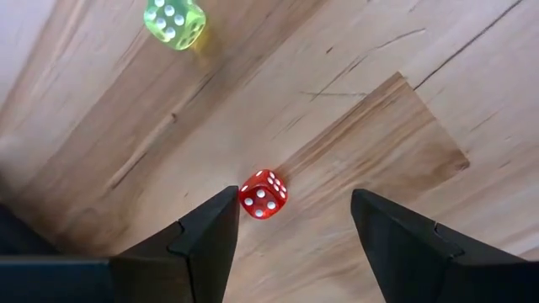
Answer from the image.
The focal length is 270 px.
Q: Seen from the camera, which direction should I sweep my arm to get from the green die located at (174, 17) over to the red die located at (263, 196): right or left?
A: right
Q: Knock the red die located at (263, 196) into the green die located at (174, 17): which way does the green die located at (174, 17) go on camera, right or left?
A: left
